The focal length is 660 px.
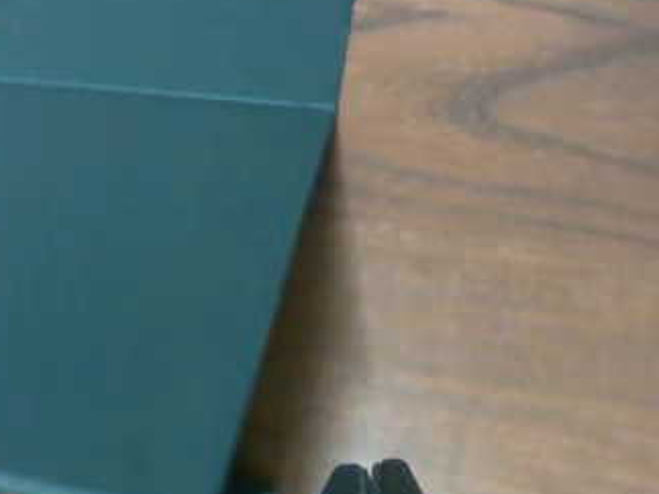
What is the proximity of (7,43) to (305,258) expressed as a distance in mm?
190

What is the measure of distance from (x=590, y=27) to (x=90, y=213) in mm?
225

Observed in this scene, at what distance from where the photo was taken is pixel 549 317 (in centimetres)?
26.7

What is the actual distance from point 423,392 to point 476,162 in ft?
0.330

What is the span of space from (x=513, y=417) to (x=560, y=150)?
0.371ft

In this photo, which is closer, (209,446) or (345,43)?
(209,446)

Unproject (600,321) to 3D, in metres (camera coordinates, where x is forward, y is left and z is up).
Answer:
(0.263, -0.111, -0.030)

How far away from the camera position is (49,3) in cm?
33.9

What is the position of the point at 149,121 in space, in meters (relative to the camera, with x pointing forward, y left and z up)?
(0.307, 0.081, 0.057)

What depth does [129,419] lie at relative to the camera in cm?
23.0

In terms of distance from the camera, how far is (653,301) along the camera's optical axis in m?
0.259

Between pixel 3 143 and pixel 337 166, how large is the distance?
0.507ft

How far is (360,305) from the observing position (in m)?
0.285

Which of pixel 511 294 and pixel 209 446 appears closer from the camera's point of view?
pixel 209 446

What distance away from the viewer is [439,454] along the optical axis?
0.886 feet

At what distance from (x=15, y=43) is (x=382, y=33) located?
0.607ft

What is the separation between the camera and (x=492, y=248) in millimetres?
276

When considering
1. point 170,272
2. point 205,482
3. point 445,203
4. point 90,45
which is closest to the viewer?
point 205,482

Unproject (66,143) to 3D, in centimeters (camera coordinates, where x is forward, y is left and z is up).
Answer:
(30.5, 11.8, 4.6)

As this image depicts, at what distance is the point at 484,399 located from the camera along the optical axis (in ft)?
0.882

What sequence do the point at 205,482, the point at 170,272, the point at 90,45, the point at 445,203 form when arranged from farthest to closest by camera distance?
the point at 90,45
the point at 445,203
the point at 170,272
the point at 205,482

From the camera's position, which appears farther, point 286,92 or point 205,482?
point 286,92

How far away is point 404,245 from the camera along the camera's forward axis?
0.934ft
